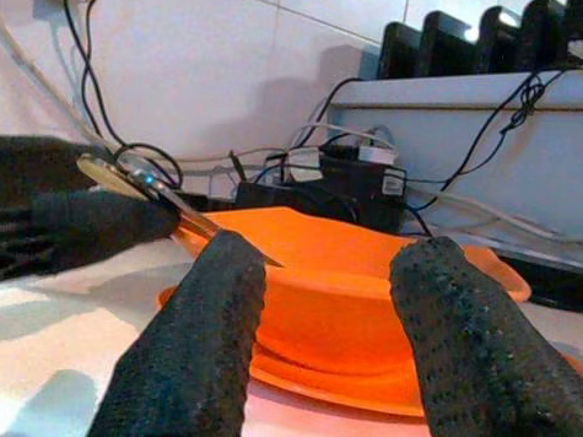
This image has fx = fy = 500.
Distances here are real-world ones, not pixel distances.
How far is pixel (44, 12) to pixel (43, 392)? about 54.7 centimeters
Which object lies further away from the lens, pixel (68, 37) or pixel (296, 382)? pixel (68, 37)
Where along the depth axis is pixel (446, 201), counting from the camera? about 64.8 centimeters
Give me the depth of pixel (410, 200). about 69.5 centimeters
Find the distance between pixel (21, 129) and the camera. about 61.0 centimeters
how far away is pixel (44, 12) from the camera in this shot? about 59.9 centimeters
